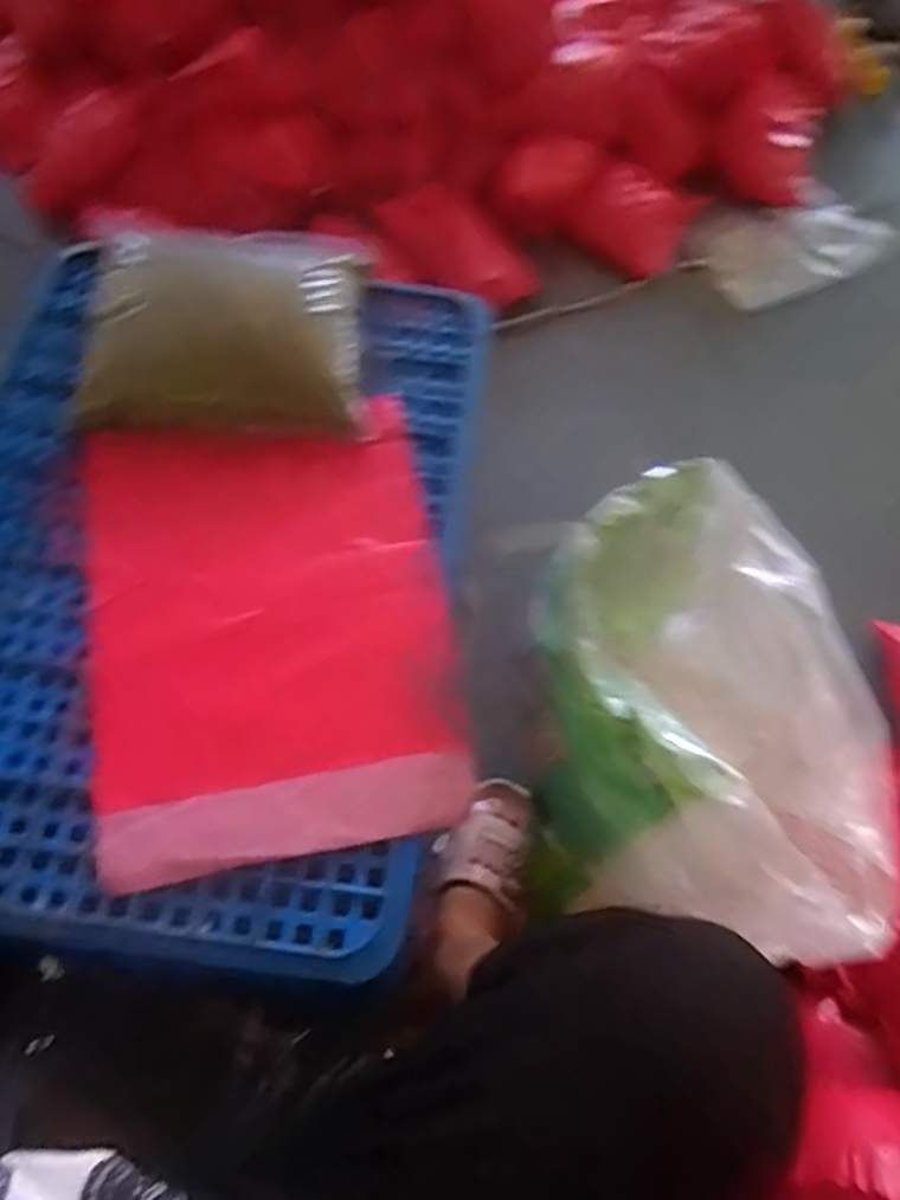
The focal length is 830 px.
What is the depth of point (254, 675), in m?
0.594
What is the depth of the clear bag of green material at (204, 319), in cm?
69.6
